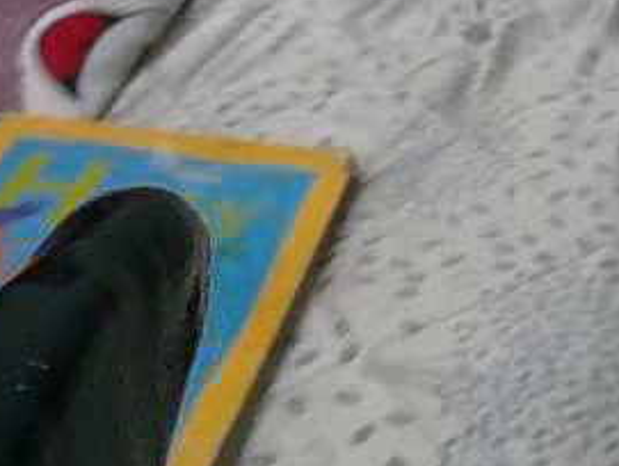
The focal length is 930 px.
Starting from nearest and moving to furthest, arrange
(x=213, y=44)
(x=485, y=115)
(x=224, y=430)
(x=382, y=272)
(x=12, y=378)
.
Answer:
(x=12, y=378) → (x=224, y=430) → (x=382, y=272) → (x=485, y=115) → (x=213, y=44)

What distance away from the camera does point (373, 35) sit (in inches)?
19.65

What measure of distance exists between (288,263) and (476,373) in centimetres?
8.5

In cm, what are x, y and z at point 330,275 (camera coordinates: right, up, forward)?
(0.8, -1.6, 34.8)

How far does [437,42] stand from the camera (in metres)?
0.482

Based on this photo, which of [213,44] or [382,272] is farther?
[213,44]

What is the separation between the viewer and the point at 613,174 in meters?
0.369

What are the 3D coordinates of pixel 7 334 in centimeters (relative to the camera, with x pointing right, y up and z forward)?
(-2.2, -0.7, 7.2)

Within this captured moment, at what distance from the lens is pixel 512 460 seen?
0.269 meters

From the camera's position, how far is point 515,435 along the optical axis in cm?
27.6

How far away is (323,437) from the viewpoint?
28.9 cm

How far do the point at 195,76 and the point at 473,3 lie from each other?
160 mm

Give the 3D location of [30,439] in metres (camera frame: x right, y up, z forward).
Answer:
(-0.018, -0.013, 0.064)

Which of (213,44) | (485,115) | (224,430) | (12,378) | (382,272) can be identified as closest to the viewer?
(12,378)

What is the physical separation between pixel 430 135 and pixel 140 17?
0.186 meters

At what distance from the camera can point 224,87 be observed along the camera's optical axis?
474 mm

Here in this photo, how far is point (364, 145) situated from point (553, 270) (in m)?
0.120

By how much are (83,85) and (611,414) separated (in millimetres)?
304

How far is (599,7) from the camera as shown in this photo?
48.8 cm

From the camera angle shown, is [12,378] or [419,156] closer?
[12,378]

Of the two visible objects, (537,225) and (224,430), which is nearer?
(224,430)

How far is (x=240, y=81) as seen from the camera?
47.9cm

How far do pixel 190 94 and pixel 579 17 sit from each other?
0.209m
